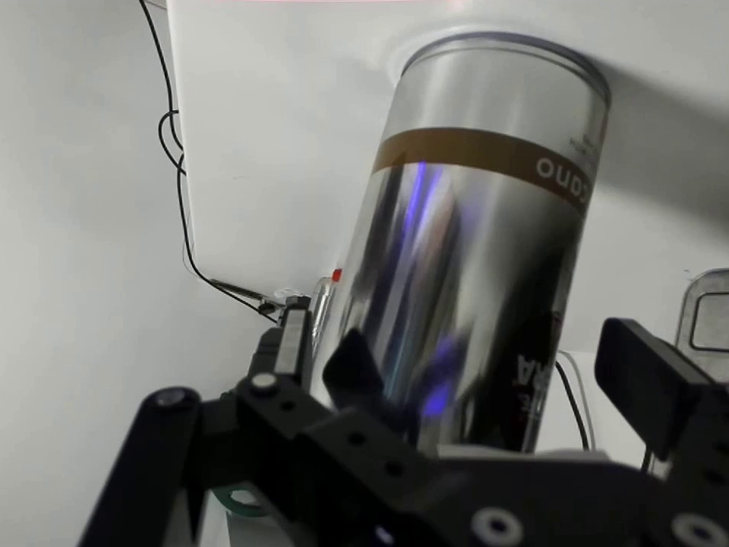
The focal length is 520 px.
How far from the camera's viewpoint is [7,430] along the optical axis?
142.9 cm

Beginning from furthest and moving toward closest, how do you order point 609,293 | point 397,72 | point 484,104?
point 609,293 → point 397,72 → point 484,104

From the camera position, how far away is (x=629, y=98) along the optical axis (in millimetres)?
174

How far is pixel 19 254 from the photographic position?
1.45 m

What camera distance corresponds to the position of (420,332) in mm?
137

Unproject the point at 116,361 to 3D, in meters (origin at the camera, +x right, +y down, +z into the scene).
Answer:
(-0.751, 0.266, 1.534)

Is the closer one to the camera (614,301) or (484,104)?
(484,104)

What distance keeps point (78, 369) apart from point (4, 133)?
2.371ft

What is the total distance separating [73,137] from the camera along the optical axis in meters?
1.53

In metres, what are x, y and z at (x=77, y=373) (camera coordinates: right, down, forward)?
(-0.853, 0.297, 1.496)

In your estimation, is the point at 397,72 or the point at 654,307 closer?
the point at 397,72

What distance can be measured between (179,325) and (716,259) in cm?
153.3

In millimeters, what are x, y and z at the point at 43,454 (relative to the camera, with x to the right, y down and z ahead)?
(-933, 527, 1461)

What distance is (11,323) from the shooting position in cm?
144.0

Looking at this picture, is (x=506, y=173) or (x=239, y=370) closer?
(x=506, y=173)

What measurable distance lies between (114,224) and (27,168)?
0.28 m

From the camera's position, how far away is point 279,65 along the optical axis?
0.694 feet

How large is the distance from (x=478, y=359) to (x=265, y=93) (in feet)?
0.54

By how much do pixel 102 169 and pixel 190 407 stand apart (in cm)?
167.6

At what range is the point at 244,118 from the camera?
27.4cm

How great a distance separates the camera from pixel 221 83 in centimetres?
24.1

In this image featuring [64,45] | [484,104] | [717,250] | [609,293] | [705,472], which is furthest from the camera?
[64,45]

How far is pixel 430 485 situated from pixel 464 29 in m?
0.14
